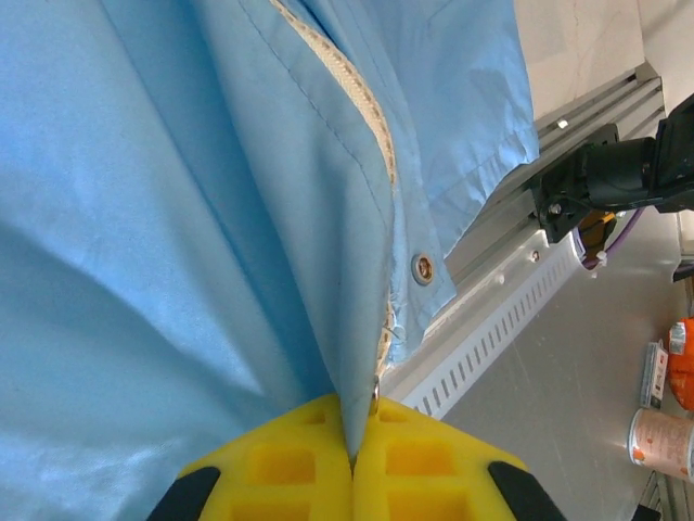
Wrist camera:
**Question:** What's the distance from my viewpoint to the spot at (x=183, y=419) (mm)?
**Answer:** 182 mm

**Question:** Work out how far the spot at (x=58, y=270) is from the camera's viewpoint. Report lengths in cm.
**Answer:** 15.7 cm

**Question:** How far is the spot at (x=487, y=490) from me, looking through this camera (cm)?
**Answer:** 5.8 cm

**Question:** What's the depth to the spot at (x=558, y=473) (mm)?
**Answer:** 425 mm

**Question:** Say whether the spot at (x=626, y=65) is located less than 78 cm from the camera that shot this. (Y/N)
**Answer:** Y

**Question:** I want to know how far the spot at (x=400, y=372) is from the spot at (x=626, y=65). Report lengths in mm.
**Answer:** 508 mm

